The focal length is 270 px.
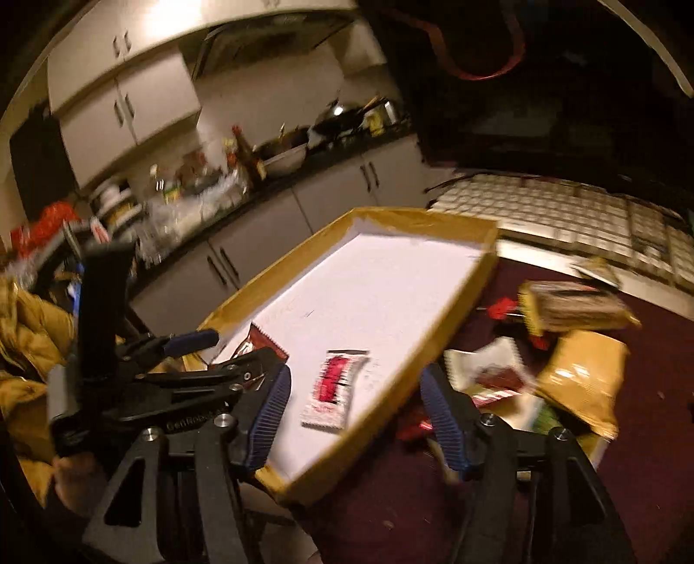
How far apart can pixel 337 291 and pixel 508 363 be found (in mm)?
203

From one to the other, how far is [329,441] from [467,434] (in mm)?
126

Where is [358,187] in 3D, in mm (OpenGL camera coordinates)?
(24, 498, -1131)

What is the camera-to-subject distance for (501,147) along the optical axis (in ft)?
1.028

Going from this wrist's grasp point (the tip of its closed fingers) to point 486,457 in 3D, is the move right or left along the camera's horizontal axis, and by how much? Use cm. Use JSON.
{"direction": "right", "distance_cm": 3.7}

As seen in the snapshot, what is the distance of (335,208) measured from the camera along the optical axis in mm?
1097

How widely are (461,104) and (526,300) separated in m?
0.320

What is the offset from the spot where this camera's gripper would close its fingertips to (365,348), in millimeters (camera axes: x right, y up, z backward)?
(9, -7, -101)

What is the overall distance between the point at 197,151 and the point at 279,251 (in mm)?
745

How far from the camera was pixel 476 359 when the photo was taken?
17.0cm

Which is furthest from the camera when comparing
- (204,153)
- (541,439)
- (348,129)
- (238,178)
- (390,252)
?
(348,129)

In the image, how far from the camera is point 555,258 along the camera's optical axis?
0.753 feet

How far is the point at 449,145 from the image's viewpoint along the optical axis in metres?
0.377

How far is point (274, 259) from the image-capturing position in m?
1.000

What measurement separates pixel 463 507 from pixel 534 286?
173 mm

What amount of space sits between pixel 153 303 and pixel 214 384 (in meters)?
0.872

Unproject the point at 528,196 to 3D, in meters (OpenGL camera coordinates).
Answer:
(0.231, 0.135, -0.281)

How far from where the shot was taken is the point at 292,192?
37.72 inches

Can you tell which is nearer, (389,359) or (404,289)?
(389,359)

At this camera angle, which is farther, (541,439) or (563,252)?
(563,252)

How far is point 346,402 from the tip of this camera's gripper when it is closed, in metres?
0.066

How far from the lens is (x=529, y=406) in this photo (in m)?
0.130

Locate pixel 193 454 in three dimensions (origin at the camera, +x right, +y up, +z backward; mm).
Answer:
(-50, -49, -62)

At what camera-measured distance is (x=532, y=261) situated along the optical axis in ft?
0.794

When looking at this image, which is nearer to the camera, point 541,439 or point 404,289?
point 541,439

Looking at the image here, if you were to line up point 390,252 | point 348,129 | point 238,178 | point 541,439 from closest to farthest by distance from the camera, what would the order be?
point 541,439 → point 390,252 → point 238,178 → point 348,129

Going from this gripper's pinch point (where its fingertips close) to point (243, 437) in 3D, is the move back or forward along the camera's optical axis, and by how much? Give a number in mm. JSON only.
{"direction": "back", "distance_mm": 59}
